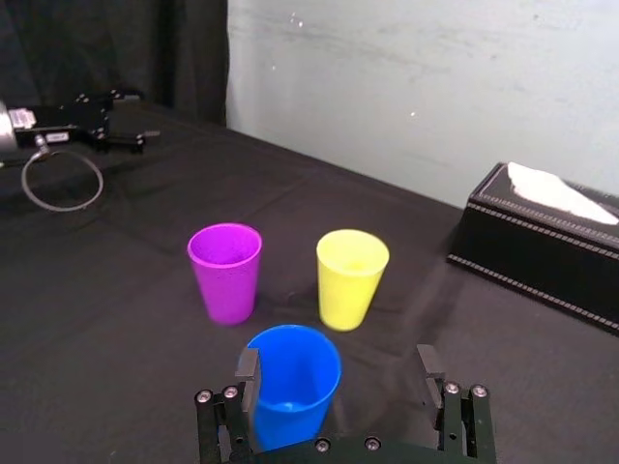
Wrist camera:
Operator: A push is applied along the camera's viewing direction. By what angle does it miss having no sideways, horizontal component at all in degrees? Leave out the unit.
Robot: 56
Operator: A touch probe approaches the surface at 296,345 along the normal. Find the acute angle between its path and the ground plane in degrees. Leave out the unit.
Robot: 7
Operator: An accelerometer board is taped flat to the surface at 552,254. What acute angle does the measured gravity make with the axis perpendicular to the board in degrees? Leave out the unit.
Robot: 89
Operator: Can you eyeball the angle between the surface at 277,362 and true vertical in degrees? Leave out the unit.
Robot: 5
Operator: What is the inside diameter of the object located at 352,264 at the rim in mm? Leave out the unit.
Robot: 58
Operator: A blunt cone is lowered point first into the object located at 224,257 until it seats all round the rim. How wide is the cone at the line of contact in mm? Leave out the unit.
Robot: 59
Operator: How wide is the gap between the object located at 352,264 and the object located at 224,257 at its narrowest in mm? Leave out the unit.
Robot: 49
